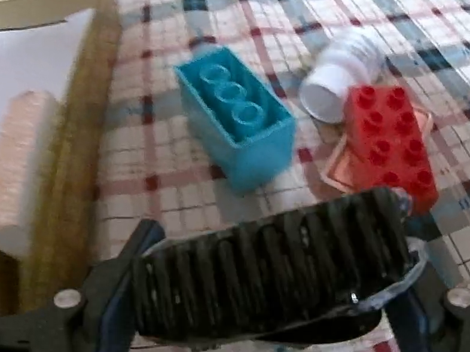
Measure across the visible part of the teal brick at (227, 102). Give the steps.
Real size ≈ 7.4 cm
Endpoints: (195, 54), (277, 175)
Apparent size = √((277 - 195)² + (175 - 54)²) = 146 px
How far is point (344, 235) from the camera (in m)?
0.08
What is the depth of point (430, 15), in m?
0.28
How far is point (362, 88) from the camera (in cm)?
16.9
